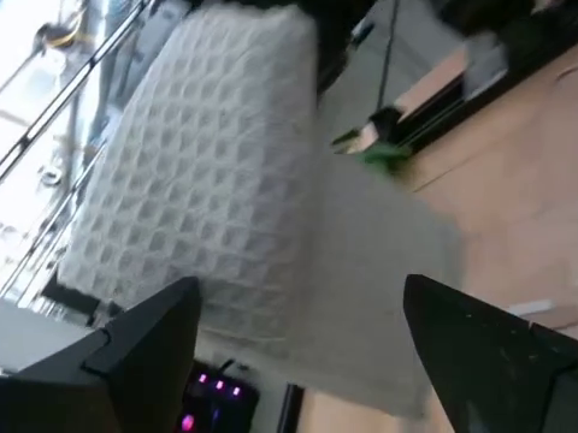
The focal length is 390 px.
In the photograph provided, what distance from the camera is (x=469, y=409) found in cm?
8.1

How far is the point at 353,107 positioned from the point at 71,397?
351.4 cm

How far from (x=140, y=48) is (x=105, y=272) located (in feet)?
17.650

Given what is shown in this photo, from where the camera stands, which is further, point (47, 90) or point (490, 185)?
point (47, 90)

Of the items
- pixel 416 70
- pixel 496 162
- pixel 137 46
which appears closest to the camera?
pixel 496 162

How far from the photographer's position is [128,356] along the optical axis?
0.062 m

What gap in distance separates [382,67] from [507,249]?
10.434 ft

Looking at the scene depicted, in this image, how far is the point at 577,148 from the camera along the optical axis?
362 millimetres

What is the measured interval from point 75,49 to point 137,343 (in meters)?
4.906

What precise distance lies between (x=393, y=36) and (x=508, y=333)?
3.756m

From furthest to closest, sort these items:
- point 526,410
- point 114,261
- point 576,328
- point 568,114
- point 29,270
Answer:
1. point 29,270
2. point 568,114
3. point 576,328
4. point 114,261
5. point 526,410

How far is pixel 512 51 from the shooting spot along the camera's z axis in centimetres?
46.7

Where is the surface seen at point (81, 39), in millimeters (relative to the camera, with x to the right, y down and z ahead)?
(-2238, -1912, 4035)

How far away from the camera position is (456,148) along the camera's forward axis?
51.2 centimetres

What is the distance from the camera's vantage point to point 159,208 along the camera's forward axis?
116 millimetres

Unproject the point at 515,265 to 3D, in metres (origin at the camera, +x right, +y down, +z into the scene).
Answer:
(0.200, 0.043, 0.356)

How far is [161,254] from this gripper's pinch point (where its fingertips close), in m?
0.041

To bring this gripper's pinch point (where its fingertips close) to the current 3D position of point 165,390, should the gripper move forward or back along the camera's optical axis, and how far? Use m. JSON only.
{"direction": "back", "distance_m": 0.030}

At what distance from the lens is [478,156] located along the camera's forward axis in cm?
46.9

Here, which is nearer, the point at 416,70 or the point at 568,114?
the point at 568,114

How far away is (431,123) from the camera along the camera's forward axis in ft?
1.843

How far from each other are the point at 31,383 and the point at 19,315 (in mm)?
4055

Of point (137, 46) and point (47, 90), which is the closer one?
point (47, 90)

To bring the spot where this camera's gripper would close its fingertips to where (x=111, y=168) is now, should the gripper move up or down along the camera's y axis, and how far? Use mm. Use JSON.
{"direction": "up", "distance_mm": 35}

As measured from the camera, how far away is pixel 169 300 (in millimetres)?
87

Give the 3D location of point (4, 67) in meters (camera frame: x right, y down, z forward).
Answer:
(-2.563, -1.339, 3.315)

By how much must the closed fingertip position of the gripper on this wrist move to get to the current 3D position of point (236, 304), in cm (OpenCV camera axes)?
(-1.8, 0.6, 0.3)
